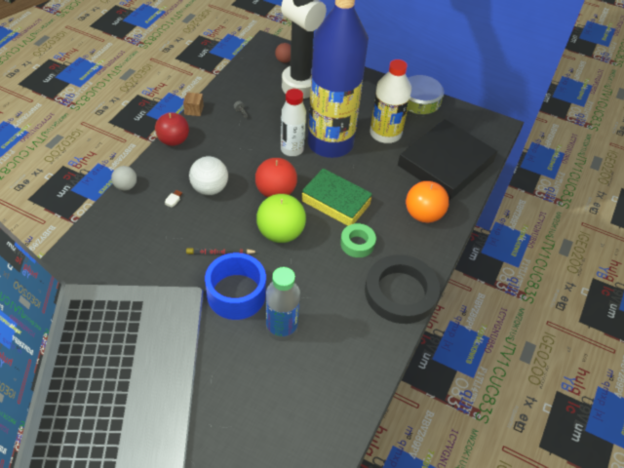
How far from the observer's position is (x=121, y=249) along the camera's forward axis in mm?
1113

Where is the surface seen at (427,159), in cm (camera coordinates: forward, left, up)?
(123.4, -20.6, 13.4)

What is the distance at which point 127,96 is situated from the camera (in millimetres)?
2260

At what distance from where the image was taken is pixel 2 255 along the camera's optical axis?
92.2 centimetres

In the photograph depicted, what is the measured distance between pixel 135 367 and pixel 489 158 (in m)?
0.716

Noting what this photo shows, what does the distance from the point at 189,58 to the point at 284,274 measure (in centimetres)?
166.2

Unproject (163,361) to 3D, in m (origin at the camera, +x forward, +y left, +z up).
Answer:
(0.979, 0.215, -0.183)

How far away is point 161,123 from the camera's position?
122.7 cm

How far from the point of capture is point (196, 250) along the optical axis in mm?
1108

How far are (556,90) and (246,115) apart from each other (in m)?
1.467

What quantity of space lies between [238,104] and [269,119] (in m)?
0.067

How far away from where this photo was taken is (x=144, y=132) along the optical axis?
215.8 centimetres

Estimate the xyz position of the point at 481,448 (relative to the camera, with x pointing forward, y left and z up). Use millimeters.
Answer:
(1578, -385, -488)

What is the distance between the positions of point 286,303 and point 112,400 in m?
0.275

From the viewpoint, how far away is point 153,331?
100.7cm

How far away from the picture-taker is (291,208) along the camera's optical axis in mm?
1091

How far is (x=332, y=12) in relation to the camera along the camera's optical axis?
1070mm

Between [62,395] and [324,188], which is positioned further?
[324,188]

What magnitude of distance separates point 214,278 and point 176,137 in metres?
0.311
